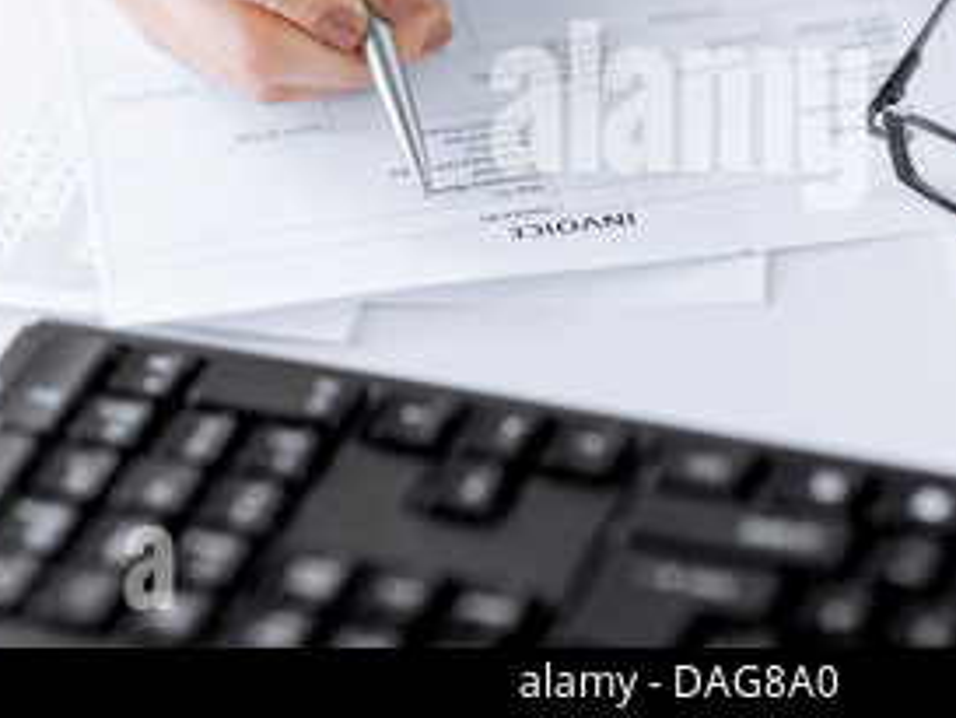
Looking at this photo, what's the depth of the printed form near column 537, row 33?
A) 37.4 centimeters
B) 12.3 centimeters
C) 21.4 centimeters
D) 65.3 centimeters
D
Estimate how far from the lens the keyboard key near column 744, row 534 is.
A) 19.0 centimeters
B) 50.1 centimeters
C) 81.3 centimeters
D) 30.8 centimeters
B
How far into the scene is point column 337, row 478, counting from the camera?
A) 51.8 centimeters
B) 34.1 centimeters
A
Tell me how far into the scene point column 264, row 506 sits, measured from the camera.
A) 51.1 centimeters
B) 98.1 centimeters
A
Along the viewing direction, how far away is point column 372, row 551?
A) 28.4 centimeters
B) 90.3 centimeters
C) 50.6 centimeters
C
What's the range from the camera to point column 835, row 274?
A) 99.1 centimeters
B) 58.6 centimeters
B
If you stretched a string from point column 264, row 506 straight to point column 337, row 478, how long would it be?
1.6 centimeters
